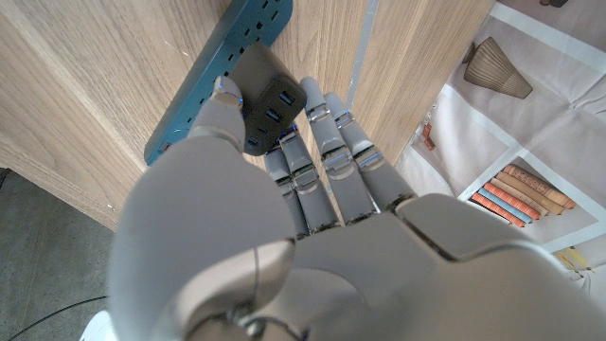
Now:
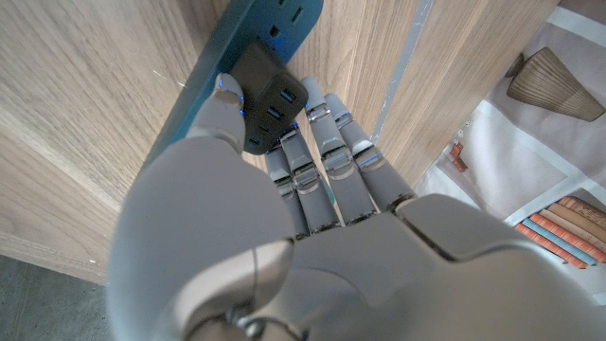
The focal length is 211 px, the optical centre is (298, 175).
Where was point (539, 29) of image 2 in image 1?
[484, 22]
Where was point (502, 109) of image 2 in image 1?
[460, 91]
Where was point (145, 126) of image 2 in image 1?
[157, 85]
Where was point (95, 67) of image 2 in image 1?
[124, 36]
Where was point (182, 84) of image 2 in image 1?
[186, 54]
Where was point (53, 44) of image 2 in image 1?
[99, 18]
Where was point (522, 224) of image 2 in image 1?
[478, 193]
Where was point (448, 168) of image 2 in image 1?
[421, 147]
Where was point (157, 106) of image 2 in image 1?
[166, 70]
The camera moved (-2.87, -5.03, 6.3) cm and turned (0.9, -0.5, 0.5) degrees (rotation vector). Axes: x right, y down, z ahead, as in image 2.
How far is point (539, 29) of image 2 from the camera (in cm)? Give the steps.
Match in image 1: (484, 22)
Lens distortion: small, but non-square pixels can throw off triangulation
Depth by eye ≈ 32.8 cm
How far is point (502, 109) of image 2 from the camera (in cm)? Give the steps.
Match in image 1: (460, 91)
Lens distortion: small, but non-square pixels can throw off triangulation
Depth by eye ≈ 40.4 cm
